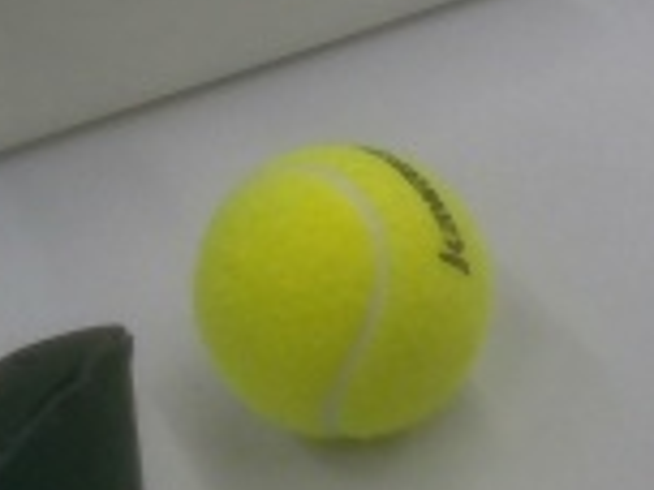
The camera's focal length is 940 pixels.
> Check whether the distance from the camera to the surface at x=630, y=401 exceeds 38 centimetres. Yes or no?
no
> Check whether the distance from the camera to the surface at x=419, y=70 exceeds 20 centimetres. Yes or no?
yes
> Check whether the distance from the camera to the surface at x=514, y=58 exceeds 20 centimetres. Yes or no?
yes
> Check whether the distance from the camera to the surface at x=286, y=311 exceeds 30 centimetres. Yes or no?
no
